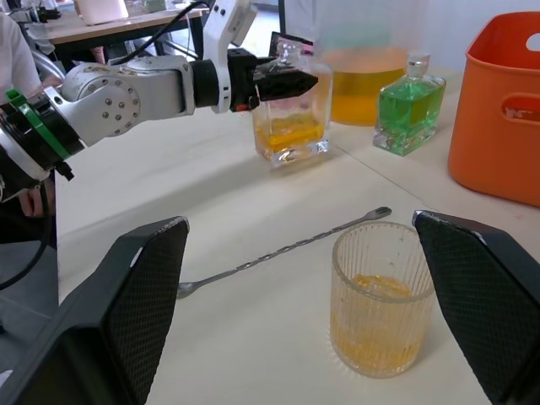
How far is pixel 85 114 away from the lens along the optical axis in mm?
292

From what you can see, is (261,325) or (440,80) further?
(440,80)

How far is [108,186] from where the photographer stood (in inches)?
18.21

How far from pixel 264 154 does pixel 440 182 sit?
0.748 ft

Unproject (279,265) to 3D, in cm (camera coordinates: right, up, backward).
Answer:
(0.9, -6.6, -33.0)

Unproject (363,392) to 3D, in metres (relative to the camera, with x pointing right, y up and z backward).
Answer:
(0.066, -0.138, -0.232)

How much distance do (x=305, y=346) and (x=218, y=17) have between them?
32.4cm

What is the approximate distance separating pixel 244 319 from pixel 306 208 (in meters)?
0.16

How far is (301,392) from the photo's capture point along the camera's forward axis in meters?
0.23

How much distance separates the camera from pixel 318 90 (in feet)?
1.37

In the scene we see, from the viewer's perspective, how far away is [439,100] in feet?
1.56

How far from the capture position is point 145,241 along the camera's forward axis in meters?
0.07

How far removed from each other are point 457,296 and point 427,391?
0.20 metres

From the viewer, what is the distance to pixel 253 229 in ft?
1.23

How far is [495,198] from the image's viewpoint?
379 millimetres

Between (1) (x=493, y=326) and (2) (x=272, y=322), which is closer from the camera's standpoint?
(1) (x=493, y=326)

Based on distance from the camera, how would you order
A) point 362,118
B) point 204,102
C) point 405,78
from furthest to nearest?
point 362,118 → point 405,78 → point 204,102
